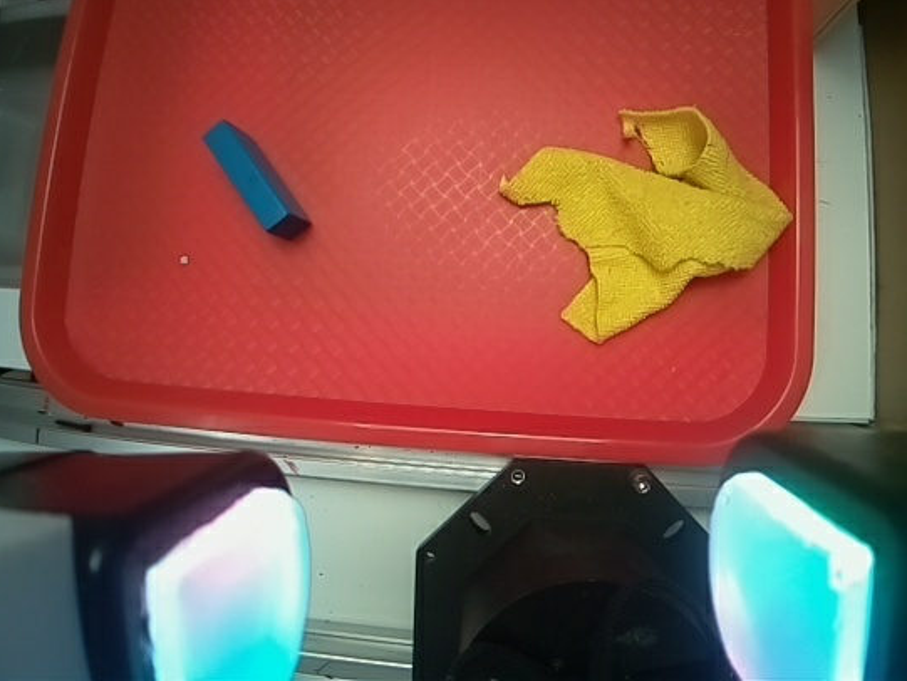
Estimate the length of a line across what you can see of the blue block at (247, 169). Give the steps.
Actual size ≈ 6.7 cm
Endpoints: (215, 124), (296, 237)
Size in the image = sqrt((296 - 215)^2 + (237 - 124)^2) = 139 px
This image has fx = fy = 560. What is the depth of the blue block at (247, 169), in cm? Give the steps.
Distance = focal length * actual size / size in the image = 560 * 6.7 / 139 = 27.0 cm
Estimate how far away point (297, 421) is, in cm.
26.8
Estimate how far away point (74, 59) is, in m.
0.292
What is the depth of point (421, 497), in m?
0.278
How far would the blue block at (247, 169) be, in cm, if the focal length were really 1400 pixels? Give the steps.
Distance = focal length * actual size / size in the image = 1400 * 6.7 / 139 = 67.5 cm
